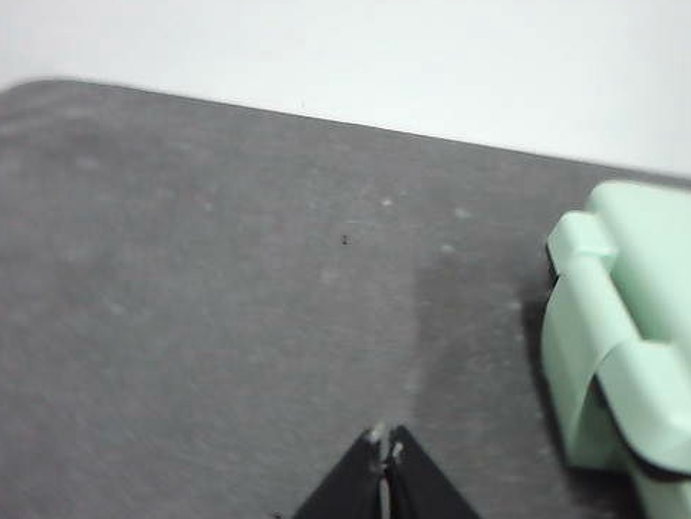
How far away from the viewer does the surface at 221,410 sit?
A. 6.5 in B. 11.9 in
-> B. 11.9 in
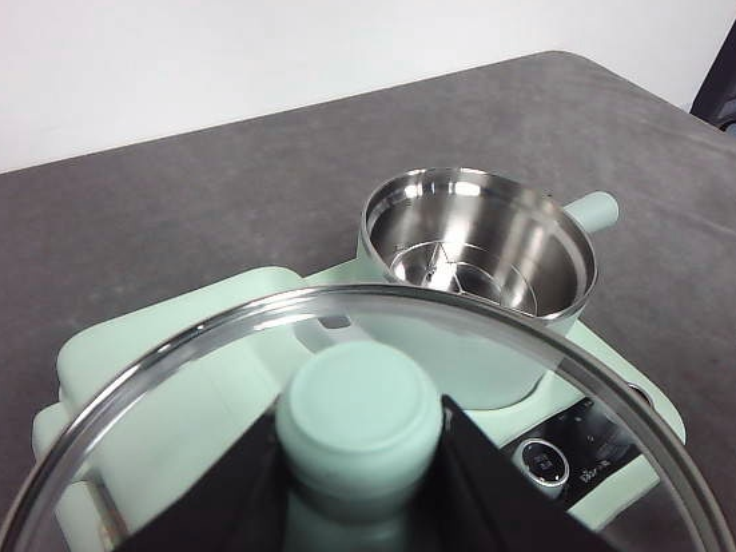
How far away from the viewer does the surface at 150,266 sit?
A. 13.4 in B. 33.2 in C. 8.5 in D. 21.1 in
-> D. 21.1 in
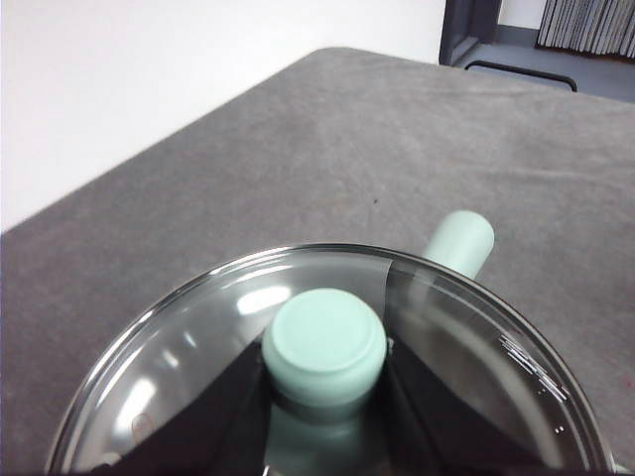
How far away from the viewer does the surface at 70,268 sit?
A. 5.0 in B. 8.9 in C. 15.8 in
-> C. 15.8 in
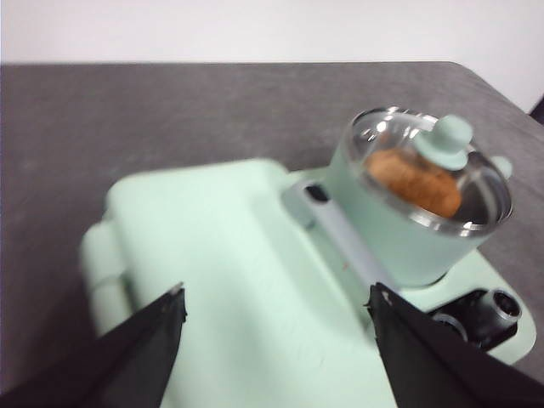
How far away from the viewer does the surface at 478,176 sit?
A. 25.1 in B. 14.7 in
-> B. 14.7 in
